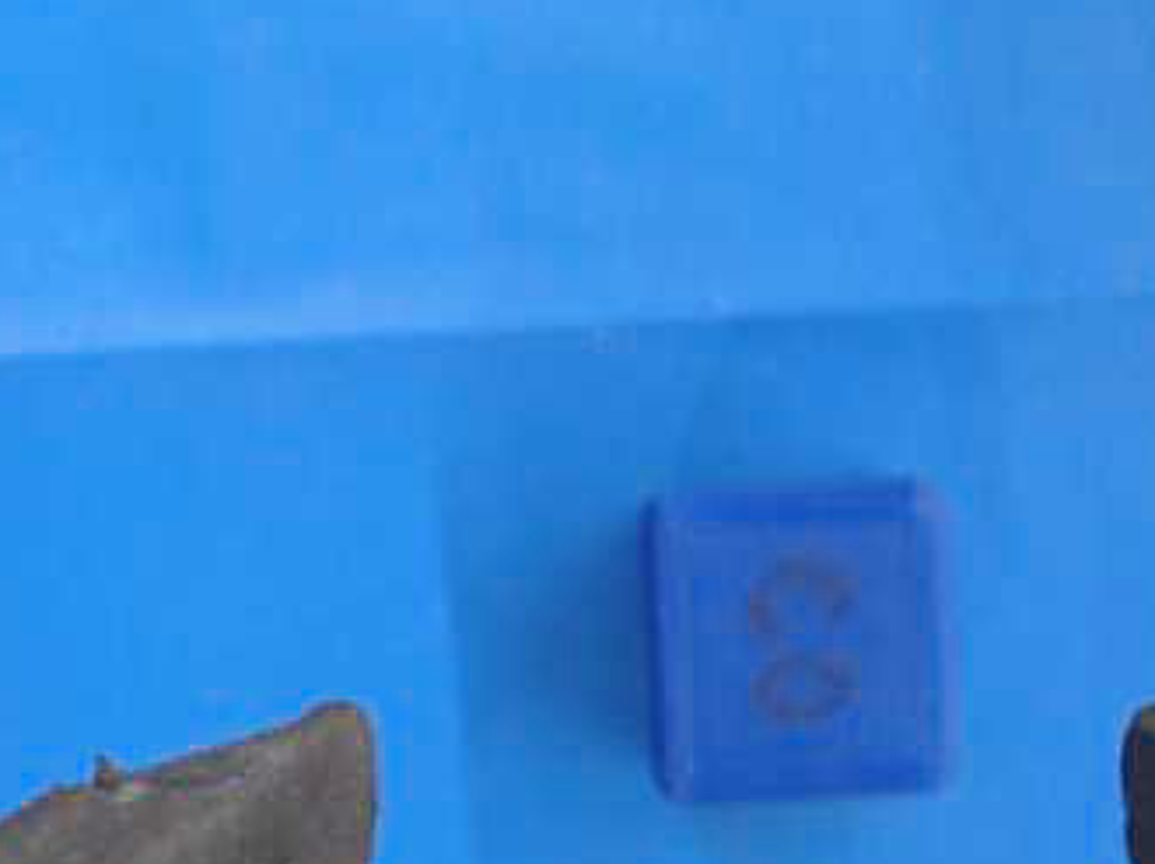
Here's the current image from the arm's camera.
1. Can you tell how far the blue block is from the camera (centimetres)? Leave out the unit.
28.5
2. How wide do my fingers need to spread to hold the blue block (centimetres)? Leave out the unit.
3.7
